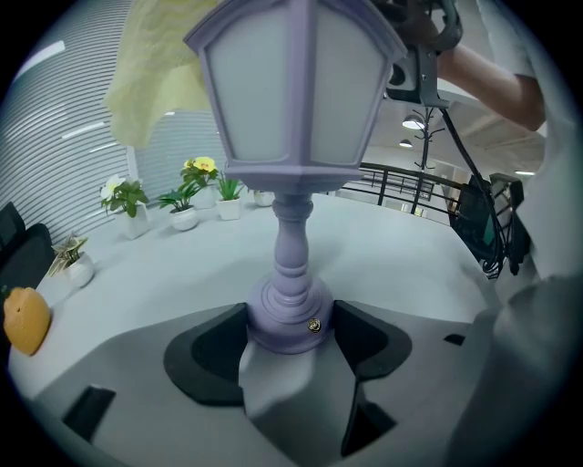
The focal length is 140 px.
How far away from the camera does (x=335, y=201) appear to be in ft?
1.536

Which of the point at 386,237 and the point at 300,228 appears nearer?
the point at 300,228

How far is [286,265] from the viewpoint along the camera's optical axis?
0.273 feet

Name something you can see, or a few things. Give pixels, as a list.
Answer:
- cloth [150, 82]
- pale lilac lantern-shaped lamp [292, 119]

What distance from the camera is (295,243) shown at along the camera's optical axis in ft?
0.258

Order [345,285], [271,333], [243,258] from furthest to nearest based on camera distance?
[243,258] → [345,285] → [271,333]

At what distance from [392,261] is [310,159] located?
0.194m

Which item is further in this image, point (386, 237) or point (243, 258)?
point (386, 237)

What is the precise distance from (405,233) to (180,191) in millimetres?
475

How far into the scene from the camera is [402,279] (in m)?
0.138

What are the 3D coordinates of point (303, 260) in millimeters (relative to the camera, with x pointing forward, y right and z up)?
(83, 7, -16)

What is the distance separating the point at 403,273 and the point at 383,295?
5.9 centimetres

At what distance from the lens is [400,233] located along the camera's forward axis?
0.813ft

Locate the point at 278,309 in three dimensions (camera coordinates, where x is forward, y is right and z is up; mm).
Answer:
(94, -10, -56)

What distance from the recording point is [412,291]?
4.76 inches

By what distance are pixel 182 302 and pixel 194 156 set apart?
0.764 meters

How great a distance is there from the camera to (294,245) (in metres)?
0.079

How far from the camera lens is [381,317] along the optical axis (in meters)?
0.069
